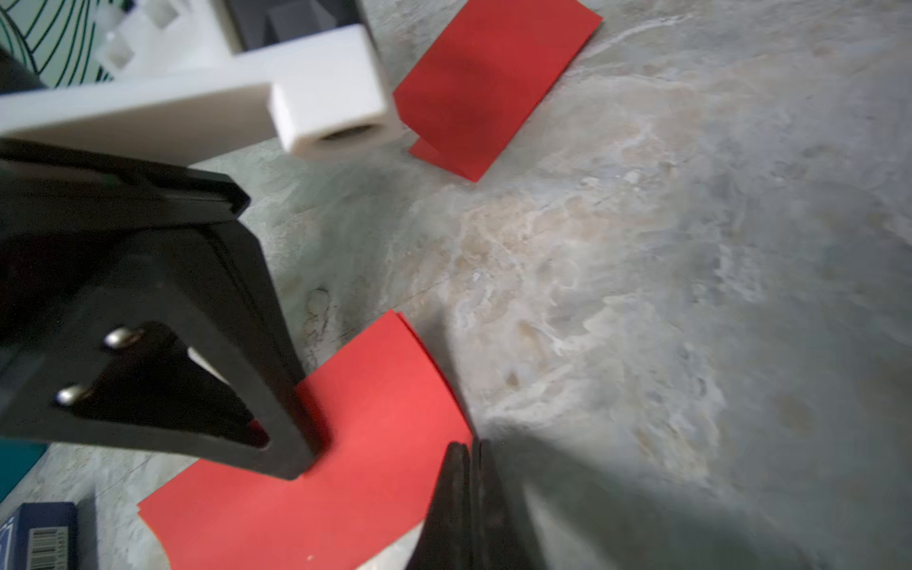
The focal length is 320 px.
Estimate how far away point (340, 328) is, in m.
0.144
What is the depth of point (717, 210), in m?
0.106
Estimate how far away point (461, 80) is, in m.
0.163
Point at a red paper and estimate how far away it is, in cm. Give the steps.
Location: (470, 93)
Edge pixels: (441, 35), (534, 107)
Apparent span = √((534 − 441)² + (107 − 35)²) = 118 px
True span ≈ 5.8 cm
Depth = focal length × true span / apparent span = 320 × 5.8 / 118 = 15.7 cm
